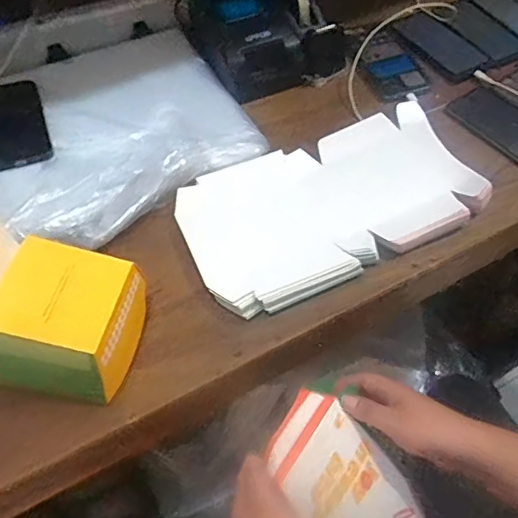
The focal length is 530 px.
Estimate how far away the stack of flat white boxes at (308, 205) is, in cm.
59.0
